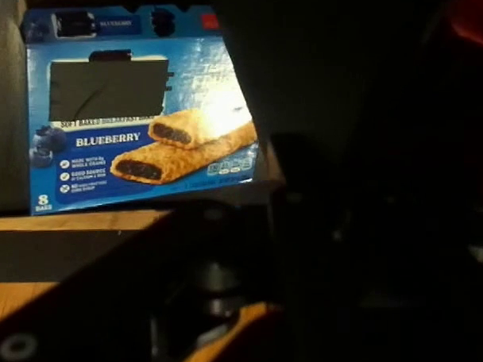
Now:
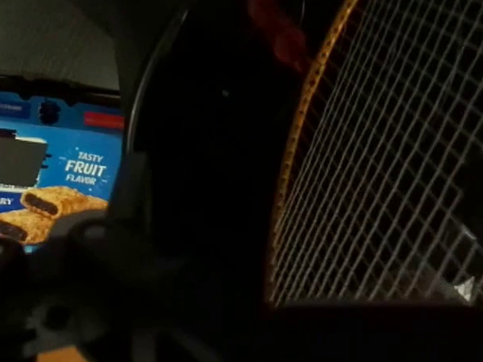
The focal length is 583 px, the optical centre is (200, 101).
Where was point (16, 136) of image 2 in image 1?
[131, 56]
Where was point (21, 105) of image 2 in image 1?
[130, 18]
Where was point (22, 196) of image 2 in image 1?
[149, 128]
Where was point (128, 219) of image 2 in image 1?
on the gripper
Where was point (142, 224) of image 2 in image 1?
on the gripper
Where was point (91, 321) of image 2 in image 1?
on the gripper
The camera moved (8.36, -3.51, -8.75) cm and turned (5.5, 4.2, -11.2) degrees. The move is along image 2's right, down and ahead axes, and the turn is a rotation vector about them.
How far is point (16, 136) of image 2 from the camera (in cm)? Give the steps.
Match in image 1: (131, 56)
Lens distortion: small
Without the rotation = (131, 56) rotated by (-5.5, -4.2, 11.2) degrees = (93, 95)
Shift in x = 93 - 16 = 77 px
Pixels from centre = 93 - 200 = -107 px
Depth = (focal length * move right - pixels from centre * move ahead) / shift = (583 * 8.36 - (-107) * (-8.75)) / 77 = (4873.88 - 936.25) / 77 = 3937.63 / 77 = 51.1 cm
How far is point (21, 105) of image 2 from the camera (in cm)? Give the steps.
Match in image 1: (130, 18)
Lens distortion: small
Without the rotation = (130, 18) rotated by (-5.5, -4.2, 11.2) degrees = (99, 57)
Shift in x = 99 - 21 = 78 px
Pixels from centre = 99 - 200 = -101 px
Depth = (focal length * move right - pixels from centre * move ahead) / shift = (583 * 8.36 - (-101) * (-8.75)) / 78 = (4873.88 - 883.75) / 78 = 3990.13 / 78 = 51.2 cm
